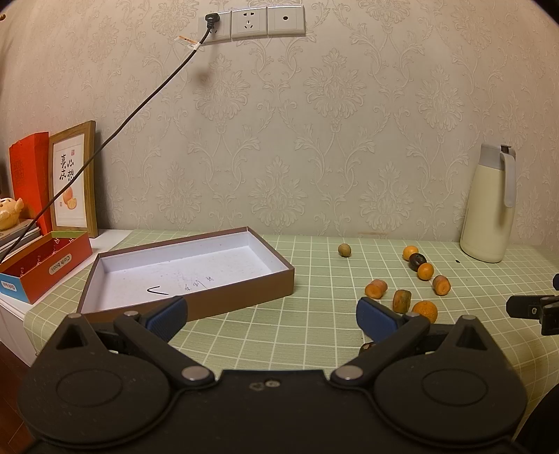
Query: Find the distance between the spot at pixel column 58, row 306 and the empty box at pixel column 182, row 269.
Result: 260 mm
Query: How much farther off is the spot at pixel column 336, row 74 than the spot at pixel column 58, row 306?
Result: 158 mm
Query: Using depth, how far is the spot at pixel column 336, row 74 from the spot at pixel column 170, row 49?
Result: 425 mm
